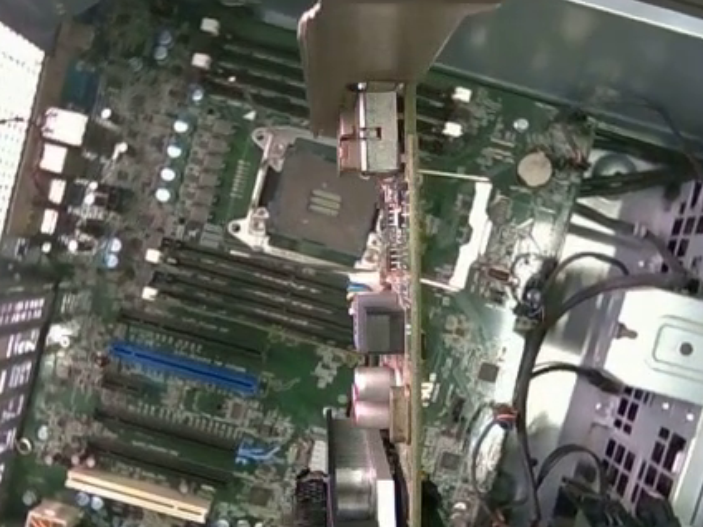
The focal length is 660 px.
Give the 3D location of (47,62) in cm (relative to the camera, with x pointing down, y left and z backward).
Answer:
(-10.7, 16.2, -34.9)

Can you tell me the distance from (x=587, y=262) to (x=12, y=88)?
32.9cm

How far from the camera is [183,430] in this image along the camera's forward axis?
15.16 inches

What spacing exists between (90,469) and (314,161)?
0.227 m

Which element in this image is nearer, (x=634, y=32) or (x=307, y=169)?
(x=634, y=32)

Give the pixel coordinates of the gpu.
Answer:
(390, 279)

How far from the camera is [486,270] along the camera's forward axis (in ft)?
1.263

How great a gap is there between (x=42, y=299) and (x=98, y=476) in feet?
0.361

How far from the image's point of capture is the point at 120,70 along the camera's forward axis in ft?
1.265

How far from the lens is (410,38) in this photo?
0.103 m

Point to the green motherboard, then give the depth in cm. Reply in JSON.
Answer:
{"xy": [223, 179], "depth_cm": 38.5}

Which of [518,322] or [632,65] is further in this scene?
[518,322]

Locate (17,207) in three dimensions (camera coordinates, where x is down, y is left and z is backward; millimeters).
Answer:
(-31, 184, -355)

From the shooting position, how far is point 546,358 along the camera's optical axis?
1.298ft

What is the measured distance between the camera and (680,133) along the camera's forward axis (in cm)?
37.8

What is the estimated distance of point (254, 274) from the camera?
38.5 centimetres

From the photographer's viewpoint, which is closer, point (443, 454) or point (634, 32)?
point (634, 32)

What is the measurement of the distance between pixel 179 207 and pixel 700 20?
27.4cm

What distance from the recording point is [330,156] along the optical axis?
0.385m
